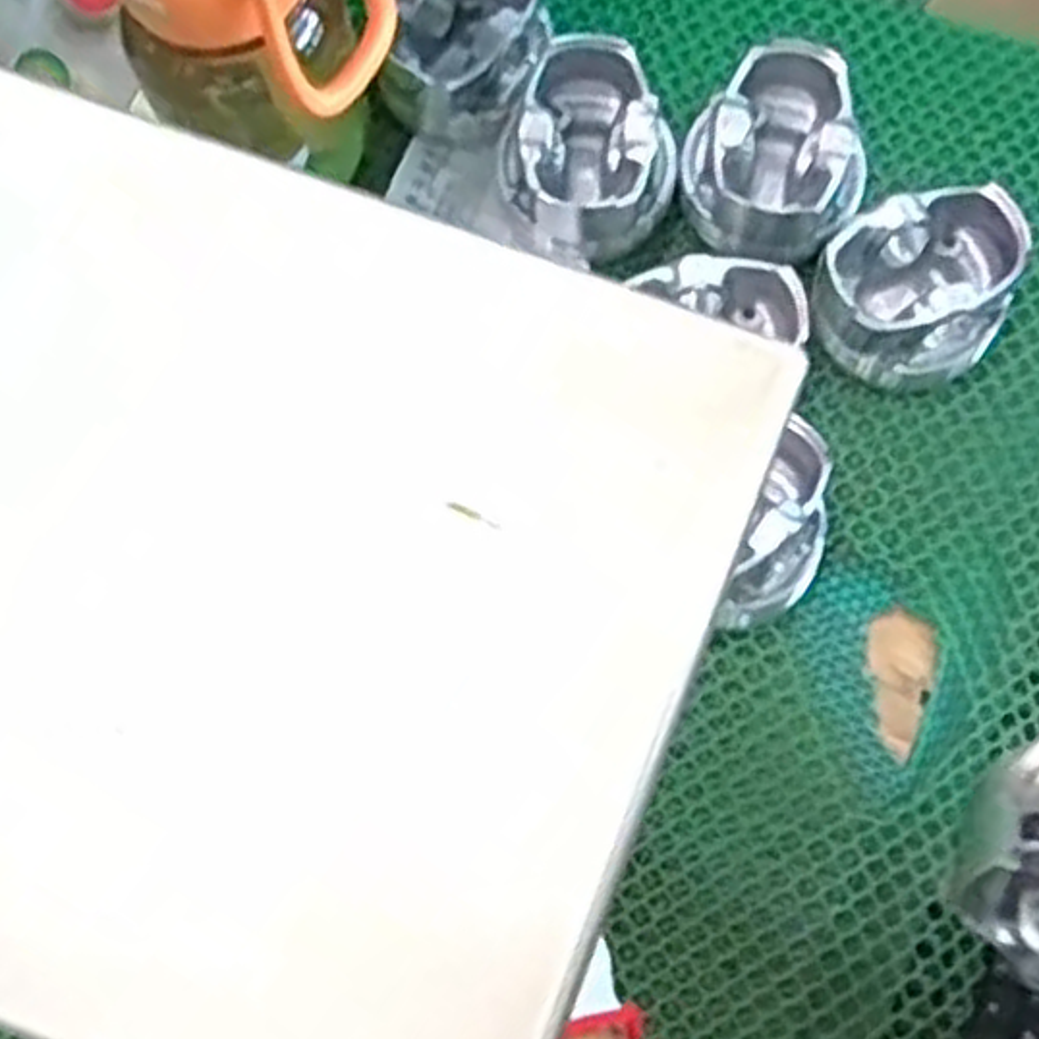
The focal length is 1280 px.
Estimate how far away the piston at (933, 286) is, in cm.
55.5
